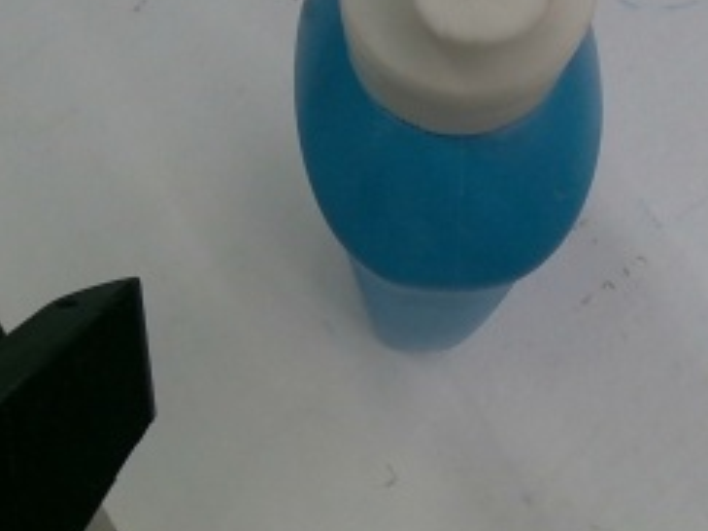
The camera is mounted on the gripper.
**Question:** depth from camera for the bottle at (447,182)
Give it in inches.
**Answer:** 3.7 inches

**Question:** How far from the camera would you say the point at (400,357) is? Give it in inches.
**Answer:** 10.1 inches

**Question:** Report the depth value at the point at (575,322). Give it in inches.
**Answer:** 10.1 inches

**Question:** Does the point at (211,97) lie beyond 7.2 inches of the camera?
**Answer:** Yes

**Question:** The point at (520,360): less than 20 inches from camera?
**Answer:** Yes

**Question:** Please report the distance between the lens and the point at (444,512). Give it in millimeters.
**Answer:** 245 millimeters

